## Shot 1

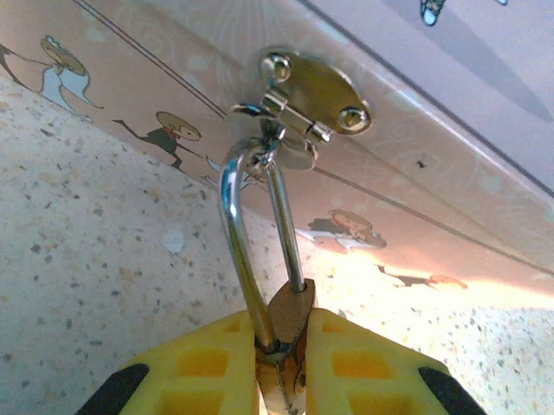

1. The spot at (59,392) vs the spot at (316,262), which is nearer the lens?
The spot at (59,392).
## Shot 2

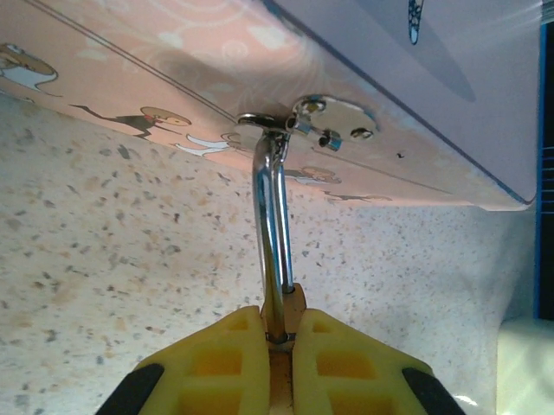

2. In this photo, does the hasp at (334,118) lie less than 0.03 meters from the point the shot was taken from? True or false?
False.
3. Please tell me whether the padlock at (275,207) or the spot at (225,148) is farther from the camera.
The spot at (225,148).
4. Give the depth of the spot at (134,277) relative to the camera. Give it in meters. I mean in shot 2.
Approx. 0.116 meters.
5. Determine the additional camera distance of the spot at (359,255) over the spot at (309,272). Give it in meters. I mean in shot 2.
Approx. 0.029 meters.
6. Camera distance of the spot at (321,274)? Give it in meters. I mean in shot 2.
Approx. 0.179 meters.
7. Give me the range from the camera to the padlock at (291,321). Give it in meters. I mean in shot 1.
Approx. 0.086 meters.
